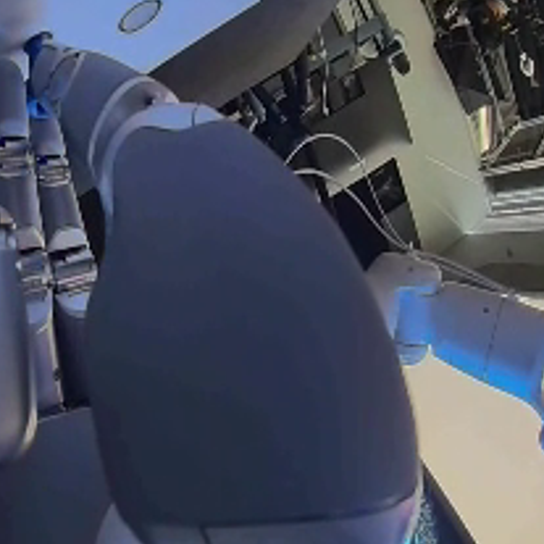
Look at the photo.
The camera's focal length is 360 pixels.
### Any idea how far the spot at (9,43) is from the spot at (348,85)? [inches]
61.6 inches

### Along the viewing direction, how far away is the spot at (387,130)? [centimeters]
152.2 centimeters

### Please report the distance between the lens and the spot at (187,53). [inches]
9.9 inches

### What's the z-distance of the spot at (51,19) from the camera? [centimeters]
9.1 centimeters

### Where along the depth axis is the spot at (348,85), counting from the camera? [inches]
58.2 inches

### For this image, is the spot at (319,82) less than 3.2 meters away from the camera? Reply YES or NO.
YES

